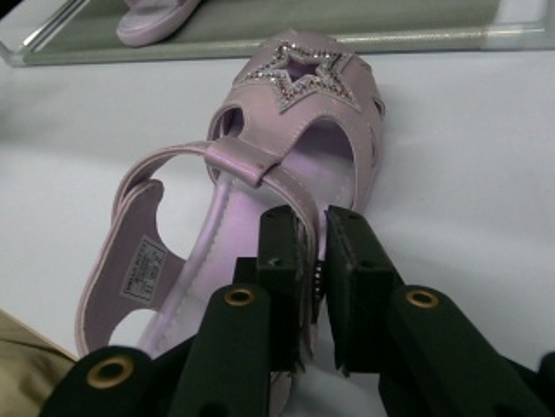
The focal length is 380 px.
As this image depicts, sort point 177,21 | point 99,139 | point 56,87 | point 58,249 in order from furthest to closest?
point 56,87 → point 177,21 → point 99,139 → point 58,249

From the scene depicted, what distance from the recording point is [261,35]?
0.263 m

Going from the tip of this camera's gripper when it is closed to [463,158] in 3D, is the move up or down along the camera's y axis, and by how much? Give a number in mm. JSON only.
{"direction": "up", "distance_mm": 29}

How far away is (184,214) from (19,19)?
490 millimetres

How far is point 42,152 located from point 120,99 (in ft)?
0.233

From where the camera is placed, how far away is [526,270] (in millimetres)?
128

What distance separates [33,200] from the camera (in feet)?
0.820

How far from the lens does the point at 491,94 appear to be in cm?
17.2

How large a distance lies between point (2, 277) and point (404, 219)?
0.740 ft

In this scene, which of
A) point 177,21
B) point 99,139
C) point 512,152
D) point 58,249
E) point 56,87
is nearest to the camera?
point 512,152

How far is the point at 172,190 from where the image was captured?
0.210m

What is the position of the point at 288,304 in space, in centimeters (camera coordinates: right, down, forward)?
(0.2, 1.9, 7.3)

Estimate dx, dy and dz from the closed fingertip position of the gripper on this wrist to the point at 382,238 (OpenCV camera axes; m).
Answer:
(0.035, 0.004, 0.039)

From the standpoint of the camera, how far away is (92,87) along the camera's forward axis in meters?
0.312

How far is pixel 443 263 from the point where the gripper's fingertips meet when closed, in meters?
0.061

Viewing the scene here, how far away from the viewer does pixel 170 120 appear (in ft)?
0.811

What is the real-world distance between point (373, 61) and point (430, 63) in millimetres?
31

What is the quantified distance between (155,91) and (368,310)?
0.251m

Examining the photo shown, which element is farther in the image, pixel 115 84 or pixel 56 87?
pixel 56 87

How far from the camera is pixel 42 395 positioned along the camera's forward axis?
11.34 inches

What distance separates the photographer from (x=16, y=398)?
0.281m

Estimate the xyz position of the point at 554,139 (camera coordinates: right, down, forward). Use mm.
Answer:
(110, -27, 151)

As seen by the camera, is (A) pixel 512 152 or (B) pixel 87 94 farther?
(B) pixel 87 94

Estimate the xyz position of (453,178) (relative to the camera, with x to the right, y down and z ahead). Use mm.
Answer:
(73, -12, 156)

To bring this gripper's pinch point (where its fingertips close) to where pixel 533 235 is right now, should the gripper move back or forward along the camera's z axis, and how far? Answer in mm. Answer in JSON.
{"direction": "forward", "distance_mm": 21}

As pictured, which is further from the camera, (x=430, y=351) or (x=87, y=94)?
(x=87, y=94)
